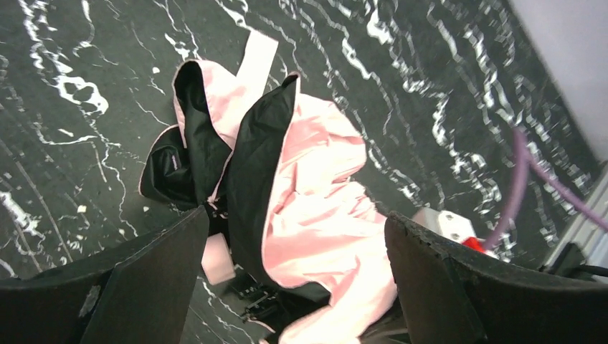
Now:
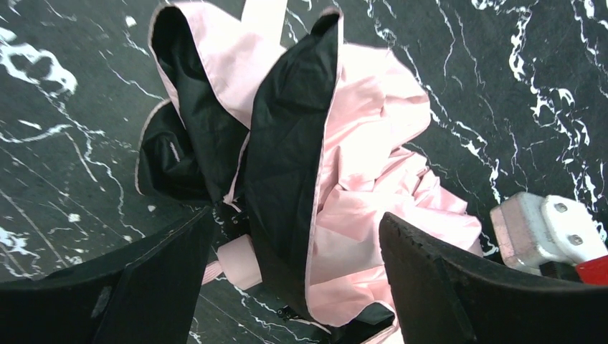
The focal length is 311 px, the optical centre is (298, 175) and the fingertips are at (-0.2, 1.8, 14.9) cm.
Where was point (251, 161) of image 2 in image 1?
[233, 168]
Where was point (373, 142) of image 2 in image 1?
[319, 161]
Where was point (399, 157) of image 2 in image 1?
[343, 183]
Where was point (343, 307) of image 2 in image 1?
[290, 277]
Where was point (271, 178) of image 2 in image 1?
[246, 174]
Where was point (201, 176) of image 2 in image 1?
[192, 182]
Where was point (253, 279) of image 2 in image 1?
[224, 269]
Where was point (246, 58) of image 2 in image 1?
[236, 100]
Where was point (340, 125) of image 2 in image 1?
[299, 149]
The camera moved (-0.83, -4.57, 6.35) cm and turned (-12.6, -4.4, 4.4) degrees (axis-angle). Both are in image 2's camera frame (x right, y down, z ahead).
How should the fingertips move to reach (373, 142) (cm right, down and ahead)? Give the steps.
In image 1: (319, 161)
Lens distortion: small
Without the rotation = (319, 161) rotated by (12.6, 4.4, -4.4) degrees = (341, 88)
Parallax in y = 88 - 142 = -54 px
Pixels from centre = 88 - 175 = -87 px
Depth = (focal length × move down - pixels from centre × move ahead) / parallax = (311 × (-4.57) - (-87) × 6.35) / (-54) = (-1421.27 - (-552.45)) / (-54) = -868.82 / (-54) = 16.1 cm
Right of the camera = (x - centre x) × depth / focal length = (373 - 298) × 16.1 / 311 = 3.9 cm
Down from the camera = (y - centre y) × depth / focal length = (142 - 175) × 16.1 / 311 = -1.7 cm
Offset = (right, down, depth) - fingertips = (3.9, -1.7, 16.1) - (-0.2, 1.8, 14.9) = (4.1, -3.5, 1.2) cm
Is that point where the fingertips would close? no
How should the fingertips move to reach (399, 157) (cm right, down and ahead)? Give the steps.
In image 1: (343, 183)
Lens distortion: small
Without the rotation = (343, 183) rotated by (12.6, 4.4, -4.4) degrees = (367, 109)
Parallax in y = 109 - 157 = -48 px
Pixels from centre = 109 - 175 = -66 px
Depth = (focal length × move down - pixels from centre × move ahead) / parallax = (311 × (-4.57) - (-66) × 6.35) / (-48) = (-1421.27 - (-419.1)) / (-48) = -1002.17 / (-48) = 20.9 cm
Right of the camera = (x - centre x) × depth / focal length = (399 - 298) × 20.9 / 311 = 6.8 cm
Down from the camera = (y - centre y) × depth / focal length = (157 - 175) × 20.9 / 311 = -1.2 cm
Offset = (right, down, depth) - fingertips = (6.8, -1.2, 20.9) - (-0.2, 1.8, 14.9) = (7.0, -3.0, 6.0) cm
Is that point where the fingertips would close? no
